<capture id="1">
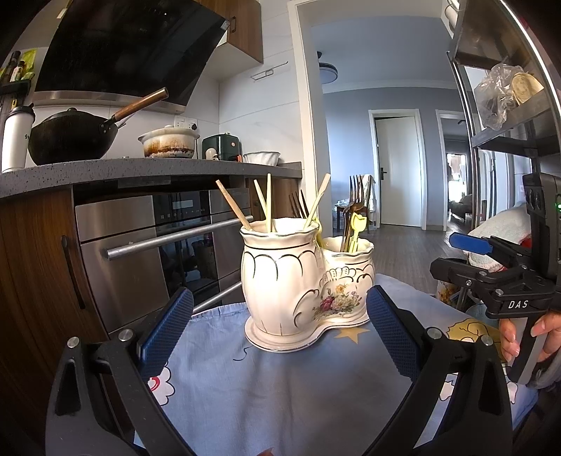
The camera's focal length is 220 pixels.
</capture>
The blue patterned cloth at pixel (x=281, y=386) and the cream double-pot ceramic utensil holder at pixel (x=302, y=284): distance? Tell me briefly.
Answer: Straight line: 0.11m.
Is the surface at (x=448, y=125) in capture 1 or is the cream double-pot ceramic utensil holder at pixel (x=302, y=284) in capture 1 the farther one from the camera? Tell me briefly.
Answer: The surface at (x=448, y=125) in capture 1, by depth.
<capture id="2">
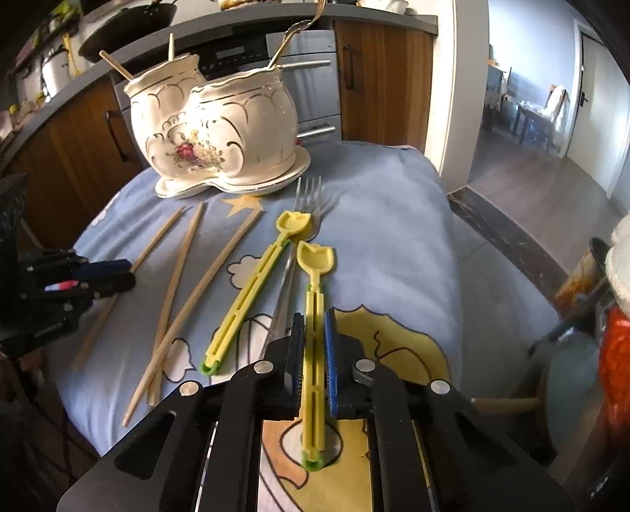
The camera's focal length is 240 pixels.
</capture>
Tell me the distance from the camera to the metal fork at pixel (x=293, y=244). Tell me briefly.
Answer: Around 0.17m.
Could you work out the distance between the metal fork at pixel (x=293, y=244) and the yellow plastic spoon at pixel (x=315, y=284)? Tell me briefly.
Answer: approx 0.04m
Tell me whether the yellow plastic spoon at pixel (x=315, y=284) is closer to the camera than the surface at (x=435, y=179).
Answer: yes
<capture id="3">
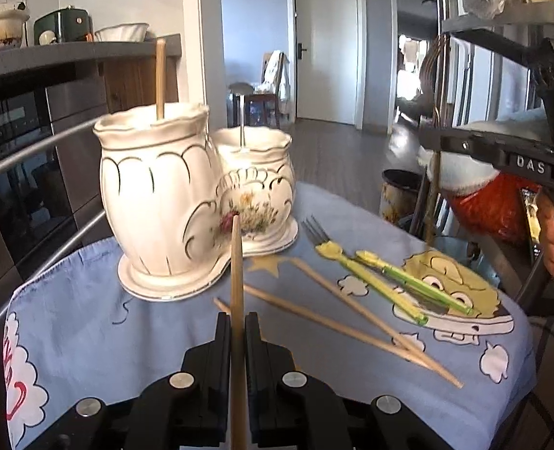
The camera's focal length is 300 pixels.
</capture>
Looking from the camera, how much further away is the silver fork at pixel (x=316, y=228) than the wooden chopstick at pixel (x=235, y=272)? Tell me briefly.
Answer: The gap is 0.21m.
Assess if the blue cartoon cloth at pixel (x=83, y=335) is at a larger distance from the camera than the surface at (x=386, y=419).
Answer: yes
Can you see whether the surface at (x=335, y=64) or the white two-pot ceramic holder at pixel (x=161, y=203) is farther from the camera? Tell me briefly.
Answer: The farther one is the surface at (x=335, y=64).
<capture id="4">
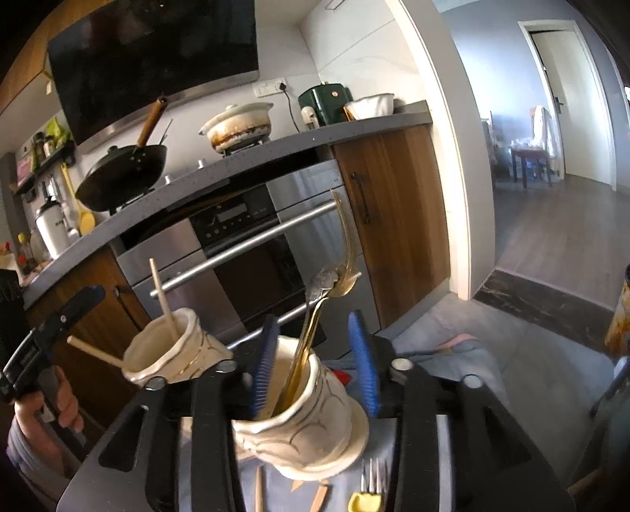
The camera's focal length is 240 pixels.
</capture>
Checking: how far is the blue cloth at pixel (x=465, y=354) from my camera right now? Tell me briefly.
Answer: Its depth is about 0.21m.
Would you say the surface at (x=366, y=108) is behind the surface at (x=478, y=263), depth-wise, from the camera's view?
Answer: no
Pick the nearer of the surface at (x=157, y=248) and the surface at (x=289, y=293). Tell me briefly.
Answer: The surface at (x=157, y=248) is closer to the camera.
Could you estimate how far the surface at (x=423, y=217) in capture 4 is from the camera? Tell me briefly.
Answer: Somewhere near 0.80m.
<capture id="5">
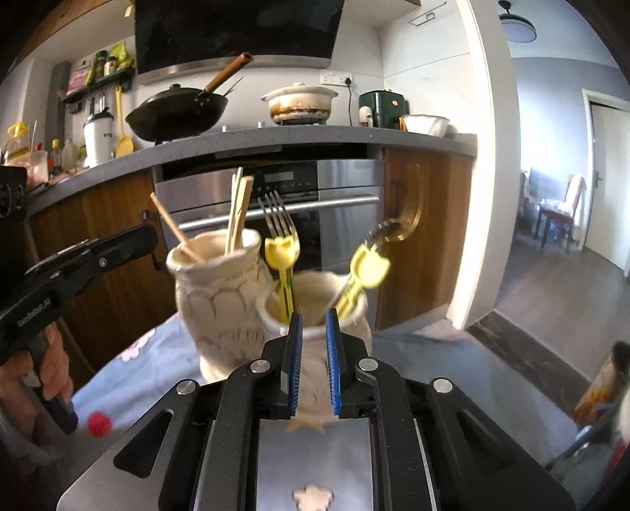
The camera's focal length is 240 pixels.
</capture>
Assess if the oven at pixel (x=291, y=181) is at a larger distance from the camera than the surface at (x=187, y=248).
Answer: yes
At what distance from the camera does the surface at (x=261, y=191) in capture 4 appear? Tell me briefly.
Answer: Approximately 0.53m.
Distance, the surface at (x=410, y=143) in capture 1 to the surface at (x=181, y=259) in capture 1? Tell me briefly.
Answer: It comes to 3.84m.
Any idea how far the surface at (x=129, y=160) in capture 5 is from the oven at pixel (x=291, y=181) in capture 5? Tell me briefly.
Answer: roughly 0.39m
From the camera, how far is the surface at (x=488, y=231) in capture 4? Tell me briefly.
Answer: The depth is 0.89m.
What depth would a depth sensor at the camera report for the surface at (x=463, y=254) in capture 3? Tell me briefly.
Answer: It's 0.81m away.
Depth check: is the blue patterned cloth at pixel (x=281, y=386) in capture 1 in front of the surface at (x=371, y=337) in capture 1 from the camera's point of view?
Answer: yes
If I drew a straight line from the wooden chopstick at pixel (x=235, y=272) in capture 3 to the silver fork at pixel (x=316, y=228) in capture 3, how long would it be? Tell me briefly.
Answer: Best guess: 0.22m.
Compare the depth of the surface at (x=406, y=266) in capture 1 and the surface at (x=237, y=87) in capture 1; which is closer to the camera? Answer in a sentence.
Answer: The surface at (x=237, y=87) in capture 1 is closer to the camera.
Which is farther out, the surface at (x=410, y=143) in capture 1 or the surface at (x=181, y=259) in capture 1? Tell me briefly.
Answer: I'd go with the surface at (x=410, y=143) in capture 1.
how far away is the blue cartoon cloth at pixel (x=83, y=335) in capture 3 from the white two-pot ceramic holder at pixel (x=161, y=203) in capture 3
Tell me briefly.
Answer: It's about 0.12m.
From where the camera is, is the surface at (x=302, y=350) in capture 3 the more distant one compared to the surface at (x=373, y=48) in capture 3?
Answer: no
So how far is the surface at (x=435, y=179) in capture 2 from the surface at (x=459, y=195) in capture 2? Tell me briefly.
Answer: Around 1.02m.
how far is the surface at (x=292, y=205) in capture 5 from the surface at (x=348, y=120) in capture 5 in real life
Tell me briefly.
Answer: About 0.82m.
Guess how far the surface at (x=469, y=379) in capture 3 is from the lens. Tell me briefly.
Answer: It's about 0.17m away.
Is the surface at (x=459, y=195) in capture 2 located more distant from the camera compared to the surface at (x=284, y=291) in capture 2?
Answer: yes
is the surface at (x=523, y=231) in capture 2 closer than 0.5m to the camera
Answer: no
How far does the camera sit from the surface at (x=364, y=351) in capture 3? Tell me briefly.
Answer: 0.20m, roughly.
